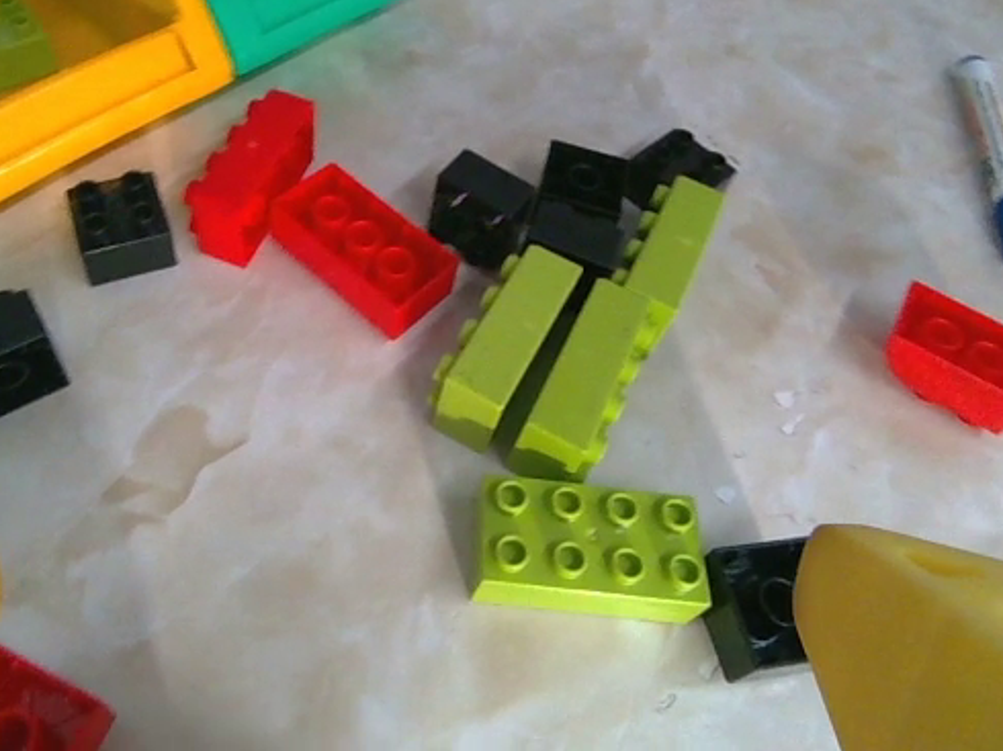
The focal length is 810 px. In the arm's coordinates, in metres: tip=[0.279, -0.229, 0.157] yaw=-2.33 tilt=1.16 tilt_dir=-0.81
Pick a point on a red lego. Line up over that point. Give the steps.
Red lego: at (956, 355)
Spot straight below the gripper: below the picture
Error right in the picture: about 0.205 m
Error up in the picture: about 0.121 m
Picture right, in the arm's axes = (cos(yaw), sin(yaw)) = (cos(-2.33), sin(-2.33)) = (-0.688, -0.725)
Picture up, in the arm's axes = (-sin(yaw), cos(yaw)) = (0.725, -0.688)
Move = error right * picture right + error up * picture up = 0.205 * (-0.688, -0.725) + 0.121 * (0.725, -0.688) = (-0.053, -0.232) m
New position = tip + move = (0.279, -0.229) + (-0.053, -0.232) = (0.226, -0.461) m
Length of the move = sqrt((-0.053)^2 + (-0.232)^2) = 0.238 m
Lined up before the move (within 0.02 m)? 0.238 >= 0.02, so no
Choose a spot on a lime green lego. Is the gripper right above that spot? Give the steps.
Lime green lego: at (563, 547)
Spot straight below the gripper: below the picture
Error right in the picture: about 0.060 m
Error up in the picture: about 0.050 m
Picture right, in the arm's axes = (cos(yaw), sin(yaw)) = (cos(-2.33), sin(-2.33)) = (-0.688, -0.725)
Picture up, in the arm's axes = (-sin(yaw), cos(yaw)) = (0.725, -0.688)
Move = error right * picture right + error up * picture up = 0.060 * (-0.688, -0.725) + 0.050 * (0.725, -0.688) = (-0.005, -0.078) m
New position = tip + move = (0.279, -0.229) + (-0.005, -0.078) = (0.274, -0.307) m
Length of the move = sqrt((-0.005)^2 + (-0.078)^2) = 0.078 m
Lined up (within 0.02 m)? 0.078 >= 0.02, so no
